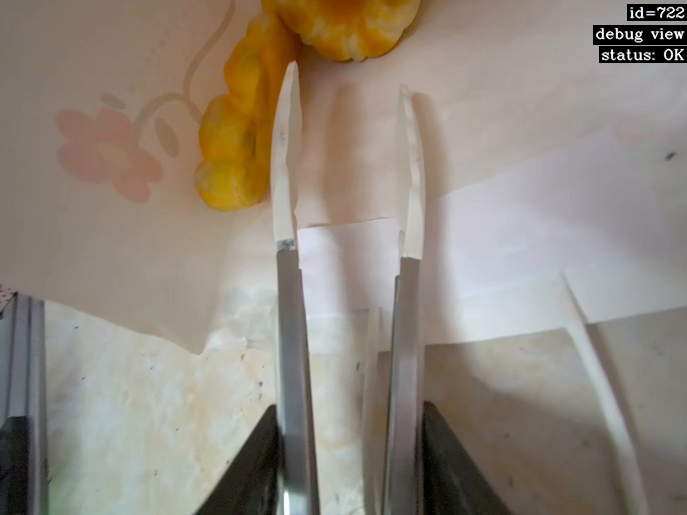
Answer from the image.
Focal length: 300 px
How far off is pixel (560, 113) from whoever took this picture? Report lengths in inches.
4.7 inches.
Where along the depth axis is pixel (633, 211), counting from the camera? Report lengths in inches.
3.8 inches.
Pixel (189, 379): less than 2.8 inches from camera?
No.
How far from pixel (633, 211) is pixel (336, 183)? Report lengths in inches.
4.8 inches.
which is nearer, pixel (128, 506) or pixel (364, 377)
Pixel (364, 377).
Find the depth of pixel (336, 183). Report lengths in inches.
6.6 inches.
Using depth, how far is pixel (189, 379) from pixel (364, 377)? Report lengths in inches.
4.4 inches.
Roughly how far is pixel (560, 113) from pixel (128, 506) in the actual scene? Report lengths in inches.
10.9 inches.
